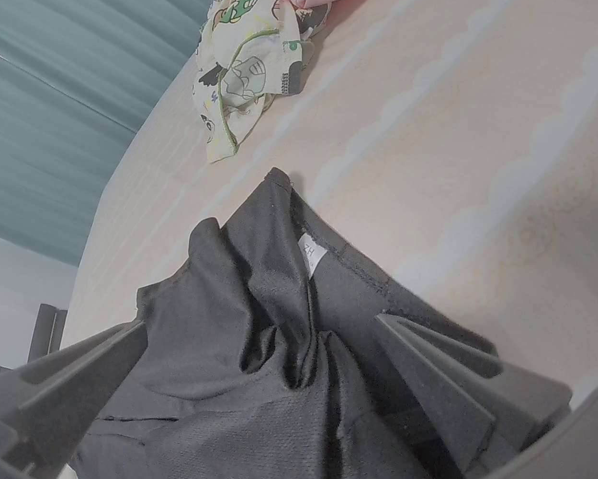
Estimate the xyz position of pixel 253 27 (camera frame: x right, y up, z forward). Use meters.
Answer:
(-0.033, 0.182, 0.165)

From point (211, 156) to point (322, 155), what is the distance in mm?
153

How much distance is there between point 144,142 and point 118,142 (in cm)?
92.7

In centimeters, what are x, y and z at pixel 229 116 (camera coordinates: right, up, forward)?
(-6.8, 12.4, 22.4)

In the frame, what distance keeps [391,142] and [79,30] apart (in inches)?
64.00

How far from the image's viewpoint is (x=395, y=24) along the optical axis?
0.483 ft

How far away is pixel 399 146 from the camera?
0.125 metres

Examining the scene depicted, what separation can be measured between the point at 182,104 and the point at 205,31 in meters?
0.287

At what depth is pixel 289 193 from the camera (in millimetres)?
150

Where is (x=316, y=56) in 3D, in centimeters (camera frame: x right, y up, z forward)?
(2.3, 17.1, 20.0)

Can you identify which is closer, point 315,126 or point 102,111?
point 315,126

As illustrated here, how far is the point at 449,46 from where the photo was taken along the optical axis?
115 millimetres

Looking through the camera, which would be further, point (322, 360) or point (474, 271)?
point (322, 360)

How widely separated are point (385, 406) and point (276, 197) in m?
0.121

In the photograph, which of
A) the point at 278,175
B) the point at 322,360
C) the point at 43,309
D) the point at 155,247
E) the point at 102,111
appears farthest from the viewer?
the point at 43,309

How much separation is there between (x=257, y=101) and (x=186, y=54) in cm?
134.6

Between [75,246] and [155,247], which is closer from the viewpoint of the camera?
[155,247]

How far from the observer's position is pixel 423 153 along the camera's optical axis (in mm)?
115

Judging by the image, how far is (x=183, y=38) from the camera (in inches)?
38.53

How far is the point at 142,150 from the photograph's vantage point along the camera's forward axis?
626 millimetres

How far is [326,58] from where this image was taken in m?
0.189

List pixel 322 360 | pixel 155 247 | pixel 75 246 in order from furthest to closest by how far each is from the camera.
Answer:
pixel 75 246 → pixel 155 247 → pixel 322 360

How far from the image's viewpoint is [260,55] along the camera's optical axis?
0.583 feet
